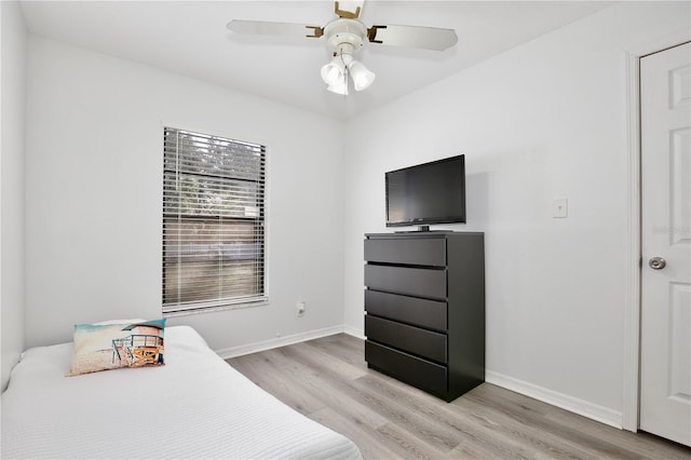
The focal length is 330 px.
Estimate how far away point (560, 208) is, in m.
2.143
